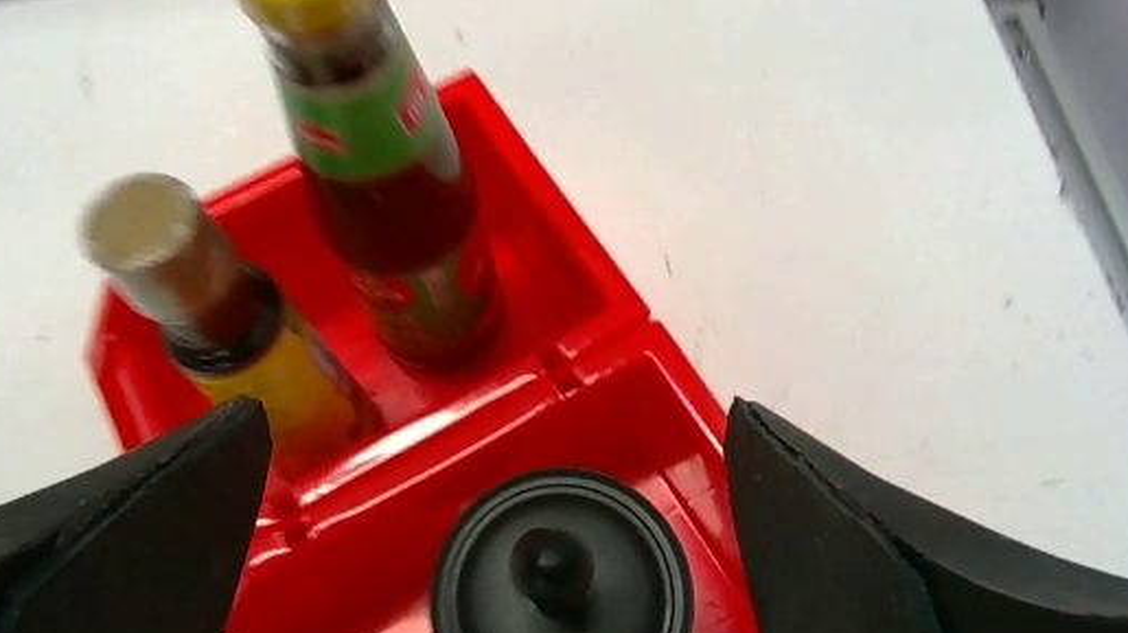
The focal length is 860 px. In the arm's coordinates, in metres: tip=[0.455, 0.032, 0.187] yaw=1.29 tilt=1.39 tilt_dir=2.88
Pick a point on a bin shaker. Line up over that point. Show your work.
Bin shaker: pixel (557, 601)
Where the gripper would land: (528, 519)
Offset right in the picture ≈ 0.008 m
Offset up in the picture ≈ -0.024 m
Picture right, in the arm's axes = (cos(yaw), sin(yaw)) = (cos(1.29), sin(1.29)) = (0.277, 0.961)
Picture up, in the arm's axes = (-sin(yaw), cos(yaw)) = (-0.961, 0.277)
Move = offset right · picture right + offset up · picture up = 0.008 · (0.277, 0.961) + (-0.024) · (-0.961, 0.277) = (0.025, 0.001) m
Goal = tip + move = (0.455, 0.032) + (0.025, 0.001) = (0.480, 0.033) m
Length of the move = √(0.025² + 0.001²) = 0.025 m
Lined up to begin with (within 0.02 m)? 0.025 ≥ 0.02, so no
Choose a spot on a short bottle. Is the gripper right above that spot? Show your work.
Short bottle: pixel (235, 325)
Where the gripper would land: (528, 519)
Offset right in the picture ≈ -0.080 m
Offset up in the picture ≈ 0.053 m
Picture right, in the arm's axes = (cos(yaw), sin(yaw)) = (cos(1.29), sin(1.29)) = (0.277, 0.961)
Picture up, in the arm's axes = (-sin(yaw), cos(yaw)) = (-0.961, 0.277)
Move = offset right · picture right + offset up · picture up = -0.080 · (0.277, 0.961) + 0.053 · (-0.961, 0.277) = (-0.073, -0.062) m
Goal = tip + move = (0.455, 0.032) + (-0.073, -0.062) = (0.382, -0.030) m
Length of the move = √((-0.073)² + (-0.062)²) = 0.096 m
Lined up (within 0.02 m)? 0.096 ≥ 0.02, so no
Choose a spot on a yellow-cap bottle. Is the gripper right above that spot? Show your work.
Yellow-cap bottle: pixel (366, 117)
Where the gripper would land: (528, 519)
Offset right in the picture ≈ -0.036 m
Offset up in the picture ≈ 0.086 m
Picture right, in the arm's axes = (cos(yaw), sin(yaw)) = (cos(1.29), sin(1.29)) = (0.277, 0.961)
Picture up, in the arm's axes = (-sin(yaw), cos(yaw)) = (-0.961, 0.277)
Move = offset right · picture right + offset up · picture up = -0.036 · (0.277, 0.961) + 0.086 · (-0.961, 0.277) = (-0.093, -0.011) m
Goal = tip + move = (0.455, 0.032) + (-0.093, -0.011) = (0.362, 0.021) m
Length of the move = √((-0.093)² + (-0.011)²) = 0.094 m
Lined up (within 0.02 m)? 0.094 ≥ 0.02, so no
